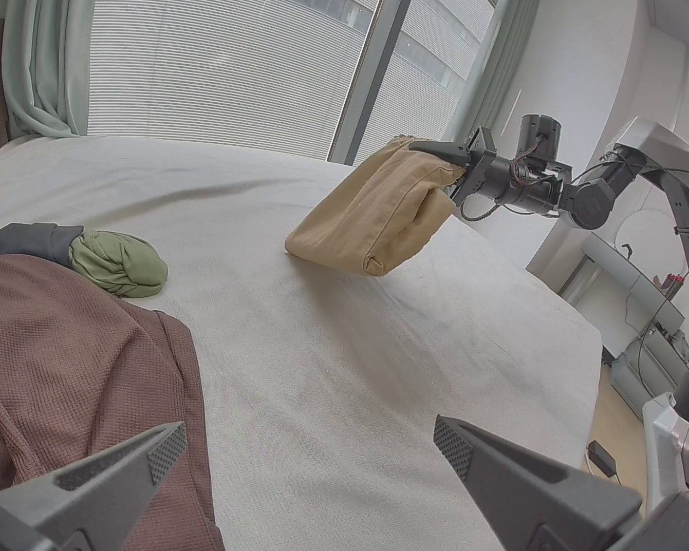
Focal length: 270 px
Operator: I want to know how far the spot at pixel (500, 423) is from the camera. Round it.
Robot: Estimated at 31 cm.
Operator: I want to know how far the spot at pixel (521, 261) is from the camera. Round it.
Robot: Estimated at 181 cm.
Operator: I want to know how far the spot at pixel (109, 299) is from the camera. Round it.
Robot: Estimated at 20 cm.
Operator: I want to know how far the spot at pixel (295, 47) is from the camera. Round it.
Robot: Estimated at 103 cm.
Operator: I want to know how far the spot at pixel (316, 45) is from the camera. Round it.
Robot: Estimated at 108 cm.
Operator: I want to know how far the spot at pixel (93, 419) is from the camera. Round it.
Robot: Estimated at 11 cm.
